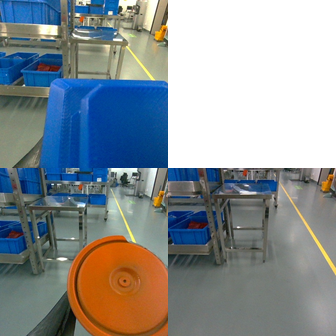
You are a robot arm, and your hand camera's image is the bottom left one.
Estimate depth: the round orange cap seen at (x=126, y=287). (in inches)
2.6

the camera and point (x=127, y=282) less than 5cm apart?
No

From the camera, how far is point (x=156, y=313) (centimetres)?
6.2

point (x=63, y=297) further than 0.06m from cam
Yes

